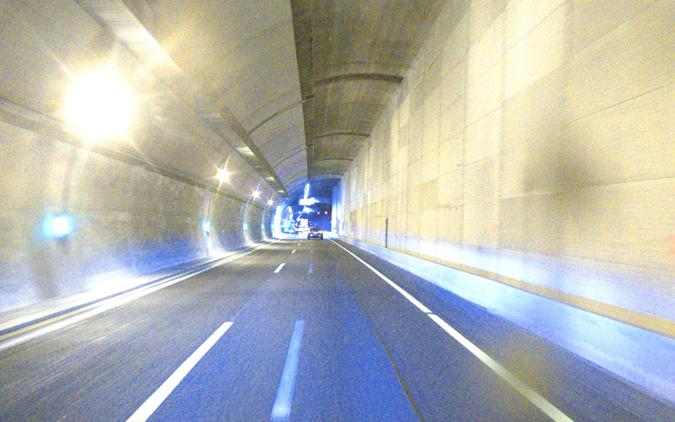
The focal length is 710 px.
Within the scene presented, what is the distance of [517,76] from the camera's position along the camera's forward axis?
14.5 metres

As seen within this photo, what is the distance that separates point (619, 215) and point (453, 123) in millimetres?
12296

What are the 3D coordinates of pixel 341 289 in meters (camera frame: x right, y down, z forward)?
(0.09, 1.79, 16.79)

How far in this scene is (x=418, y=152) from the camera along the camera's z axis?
2888 centimetres

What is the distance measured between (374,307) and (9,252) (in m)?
6.54

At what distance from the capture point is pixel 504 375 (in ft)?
24.1

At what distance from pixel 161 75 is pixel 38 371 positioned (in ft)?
36.6

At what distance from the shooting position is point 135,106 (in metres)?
17.7

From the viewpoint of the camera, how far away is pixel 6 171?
12.2 metres

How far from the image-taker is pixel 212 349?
8688 mm

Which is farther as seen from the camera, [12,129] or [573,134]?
[12,129]

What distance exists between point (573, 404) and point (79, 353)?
5582mm

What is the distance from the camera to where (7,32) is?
10570mm

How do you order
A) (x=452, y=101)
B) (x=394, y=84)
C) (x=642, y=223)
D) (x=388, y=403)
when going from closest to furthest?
(x=388, y=403), (x=642, y=223), (x=452, y=101), (x=394, y=84)

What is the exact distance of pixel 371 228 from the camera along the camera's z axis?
51.3 meters

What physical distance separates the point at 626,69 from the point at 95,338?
7.85m

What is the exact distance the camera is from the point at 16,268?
1246cm

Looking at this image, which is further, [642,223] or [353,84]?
[353,84]

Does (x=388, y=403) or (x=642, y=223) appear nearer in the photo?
(x=388, y=403)

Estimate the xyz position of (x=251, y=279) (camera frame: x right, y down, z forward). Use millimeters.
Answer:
(-2418, 1844, 19862)

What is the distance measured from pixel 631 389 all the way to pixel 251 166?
38.0 m

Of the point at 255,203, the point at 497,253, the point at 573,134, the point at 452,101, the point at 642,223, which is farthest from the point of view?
the point at 255,203

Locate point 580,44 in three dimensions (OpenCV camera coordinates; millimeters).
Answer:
(3780, -2469, 11067)
